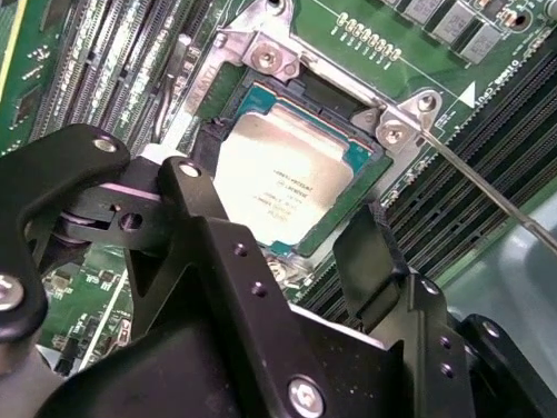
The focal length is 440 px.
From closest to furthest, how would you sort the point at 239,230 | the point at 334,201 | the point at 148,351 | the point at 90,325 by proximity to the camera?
1. the point at 148,351
2. the point at 239,230
3. the point at 334,201
4. the point at 90,325

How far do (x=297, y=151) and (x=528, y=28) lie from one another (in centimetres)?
7.5

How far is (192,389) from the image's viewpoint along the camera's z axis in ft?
0.203

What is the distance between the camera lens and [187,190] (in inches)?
3.95

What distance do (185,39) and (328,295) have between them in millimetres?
116

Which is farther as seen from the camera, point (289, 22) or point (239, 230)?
point (289, 22)

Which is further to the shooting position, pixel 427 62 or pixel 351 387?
pixel 427 62

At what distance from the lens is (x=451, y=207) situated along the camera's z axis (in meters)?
0.162

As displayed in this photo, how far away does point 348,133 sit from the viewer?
0.140 m

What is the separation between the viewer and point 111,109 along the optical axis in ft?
0.448

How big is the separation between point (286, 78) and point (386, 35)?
3.1 cm

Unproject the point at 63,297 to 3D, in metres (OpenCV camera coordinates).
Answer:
(-0.095, 0.039, 0.190)

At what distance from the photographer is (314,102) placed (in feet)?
0.451

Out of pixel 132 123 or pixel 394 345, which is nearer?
pixel 394 345

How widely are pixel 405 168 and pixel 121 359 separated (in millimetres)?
118

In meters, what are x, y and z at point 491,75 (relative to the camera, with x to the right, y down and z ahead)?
(0.065, -0.041, 0.136)

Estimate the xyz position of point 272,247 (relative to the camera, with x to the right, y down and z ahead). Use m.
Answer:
(-0.002, 0.014, 0.166)

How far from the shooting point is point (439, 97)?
0.139 m

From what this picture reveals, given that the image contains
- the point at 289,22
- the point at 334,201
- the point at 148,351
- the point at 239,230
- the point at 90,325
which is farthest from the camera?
the point at 90,325

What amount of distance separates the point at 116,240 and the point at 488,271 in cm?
14.1

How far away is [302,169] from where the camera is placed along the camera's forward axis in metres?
0.144

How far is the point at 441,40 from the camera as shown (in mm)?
127

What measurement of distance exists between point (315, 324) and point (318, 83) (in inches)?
3.03
